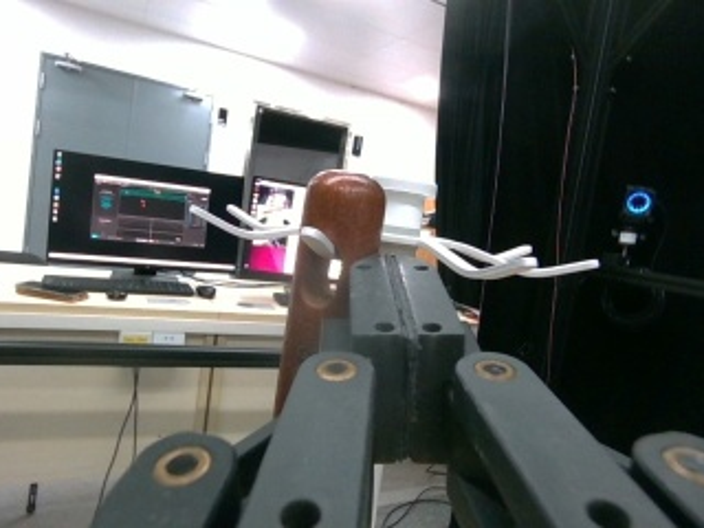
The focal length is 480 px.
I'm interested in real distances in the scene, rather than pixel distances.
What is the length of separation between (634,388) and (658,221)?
0.43 m

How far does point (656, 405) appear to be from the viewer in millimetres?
1178

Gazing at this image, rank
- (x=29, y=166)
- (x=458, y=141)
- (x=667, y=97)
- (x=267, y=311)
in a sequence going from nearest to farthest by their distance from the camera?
(x=667, y=97), (x=267, y=311), (x=458, y=141), (x=29, y=166)

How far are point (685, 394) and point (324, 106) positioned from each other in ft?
11.73

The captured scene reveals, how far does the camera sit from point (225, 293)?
1579 mm

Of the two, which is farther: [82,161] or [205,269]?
[205,269]

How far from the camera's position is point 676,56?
3.731 feet

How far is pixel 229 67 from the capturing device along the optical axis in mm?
3797

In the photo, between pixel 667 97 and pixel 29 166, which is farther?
pixel 29 166

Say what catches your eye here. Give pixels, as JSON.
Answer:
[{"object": "hook", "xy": [258, 229]}, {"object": "upright dark spoon", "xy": [331, 265]}]

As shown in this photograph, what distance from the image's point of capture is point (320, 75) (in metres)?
4.13

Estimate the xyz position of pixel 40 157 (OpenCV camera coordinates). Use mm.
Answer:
(-2287, -784, 3421)

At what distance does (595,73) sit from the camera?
47.34 inches

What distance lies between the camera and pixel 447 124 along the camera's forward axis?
1848 mm

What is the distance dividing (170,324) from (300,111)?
3.15 metres

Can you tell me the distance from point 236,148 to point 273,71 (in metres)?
0.72

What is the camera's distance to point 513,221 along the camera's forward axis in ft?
4.20

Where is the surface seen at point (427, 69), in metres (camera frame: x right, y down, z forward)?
(0.638, -1.643, 4.015)
